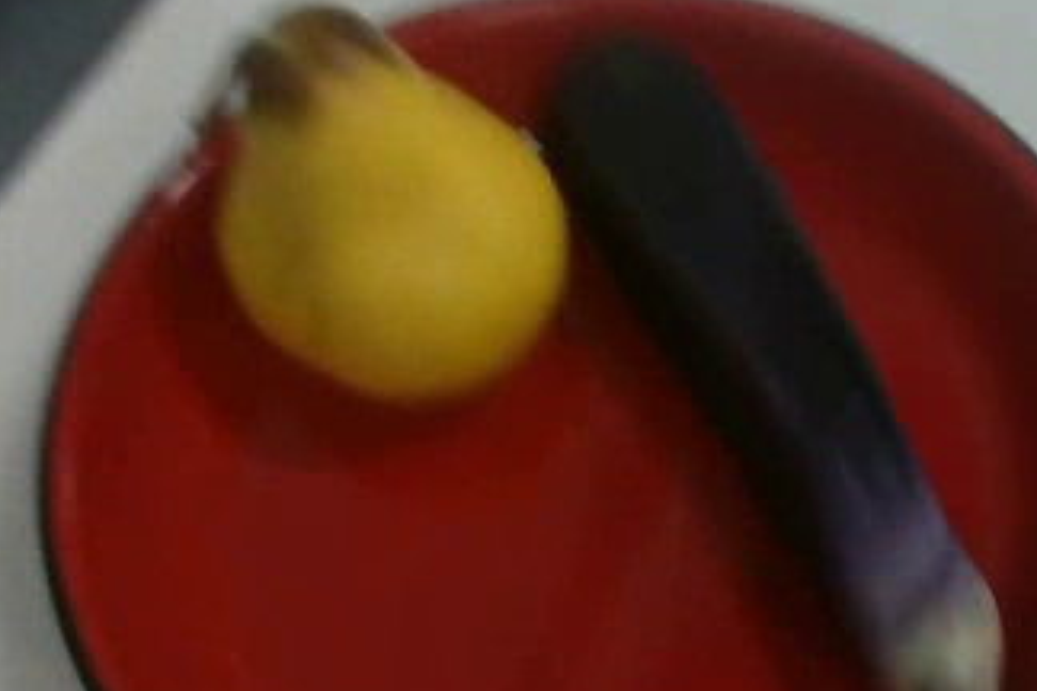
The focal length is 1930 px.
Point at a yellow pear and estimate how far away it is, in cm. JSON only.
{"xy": [392, 222], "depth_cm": 41.2}
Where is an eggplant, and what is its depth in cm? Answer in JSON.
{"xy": [670, 187], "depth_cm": 44.7}
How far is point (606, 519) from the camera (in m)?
0.446
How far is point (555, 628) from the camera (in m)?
0.433
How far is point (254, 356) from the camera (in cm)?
45.6
